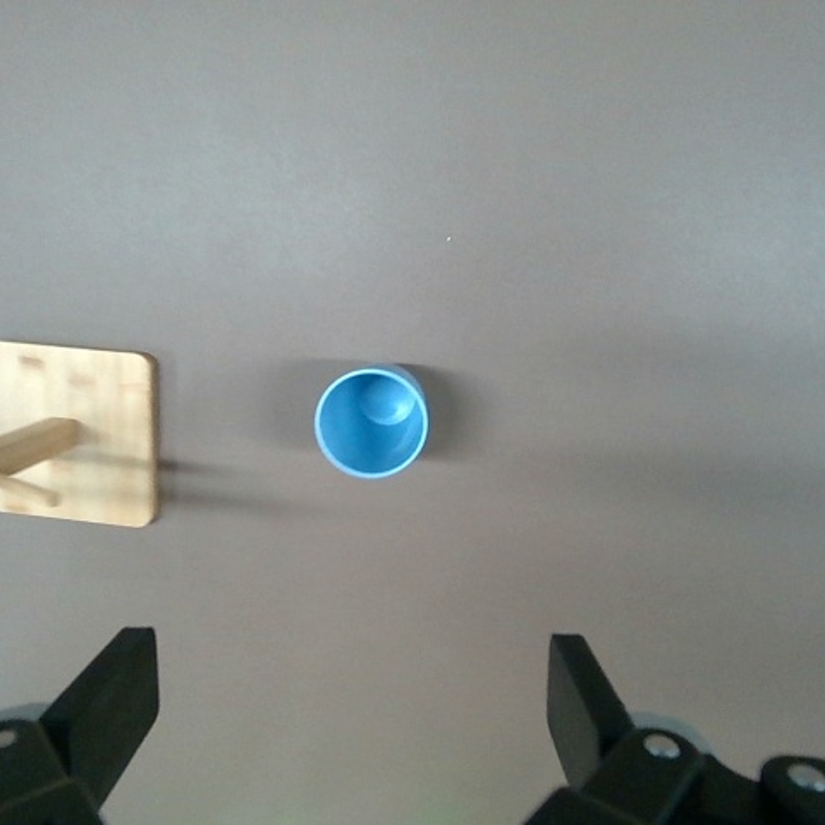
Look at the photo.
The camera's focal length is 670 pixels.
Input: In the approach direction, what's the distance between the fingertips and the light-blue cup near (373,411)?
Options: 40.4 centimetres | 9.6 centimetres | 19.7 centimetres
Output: 40.4 centimetres
